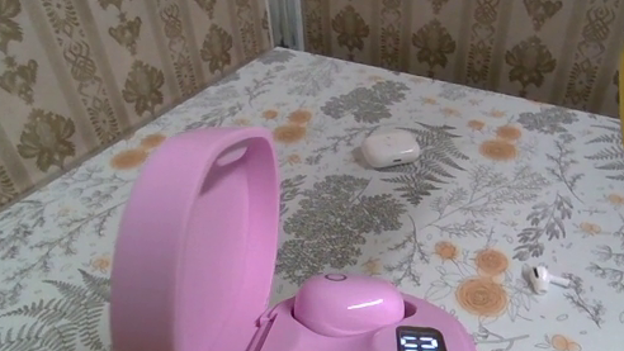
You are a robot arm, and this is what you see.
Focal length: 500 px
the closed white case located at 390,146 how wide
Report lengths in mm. It measures about 62 mm.
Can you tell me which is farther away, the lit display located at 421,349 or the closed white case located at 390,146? Farther: the closed white case
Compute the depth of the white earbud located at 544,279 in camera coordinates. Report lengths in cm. Somewhere near 38.7 cm.
